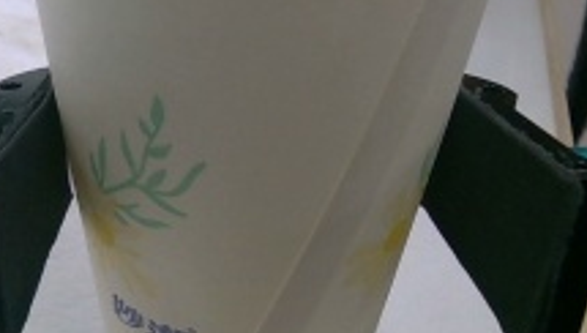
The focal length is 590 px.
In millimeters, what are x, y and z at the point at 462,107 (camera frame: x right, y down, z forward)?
(24, -9, 91)

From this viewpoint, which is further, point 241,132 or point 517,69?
point 517,69

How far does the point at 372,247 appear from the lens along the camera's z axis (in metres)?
0.084

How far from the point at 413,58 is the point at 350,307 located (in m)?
0.038

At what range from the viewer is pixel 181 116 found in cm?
6.6

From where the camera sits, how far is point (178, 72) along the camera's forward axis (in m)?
0.063

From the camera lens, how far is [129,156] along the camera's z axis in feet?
0.234

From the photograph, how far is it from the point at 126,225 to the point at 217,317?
0.018 m

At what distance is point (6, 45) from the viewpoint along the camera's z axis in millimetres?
191

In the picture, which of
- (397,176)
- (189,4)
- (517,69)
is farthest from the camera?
(517,69)

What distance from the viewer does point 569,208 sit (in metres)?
0.073

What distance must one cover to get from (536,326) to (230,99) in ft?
0.153

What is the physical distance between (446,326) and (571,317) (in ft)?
0.306

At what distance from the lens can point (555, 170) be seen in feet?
0.247

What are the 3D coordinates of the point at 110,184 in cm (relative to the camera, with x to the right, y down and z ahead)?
(-2.4, 0.2, 7.6)

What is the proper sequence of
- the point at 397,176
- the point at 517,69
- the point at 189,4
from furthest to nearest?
the point at 517,69 → the point at 397,176 → the point at 189,4

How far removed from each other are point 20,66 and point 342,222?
5.98 inches

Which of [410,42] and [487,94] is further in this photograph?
[487,94]

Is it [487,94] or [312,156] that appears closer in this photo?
[312,156]

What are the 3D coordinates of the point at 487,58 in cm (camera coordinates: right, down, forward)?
(7.7, -4.4, 25.3)

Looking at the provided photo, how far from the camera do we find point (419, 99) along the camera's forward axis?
0.072 metres

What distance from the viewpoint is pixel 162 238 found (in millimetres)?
77
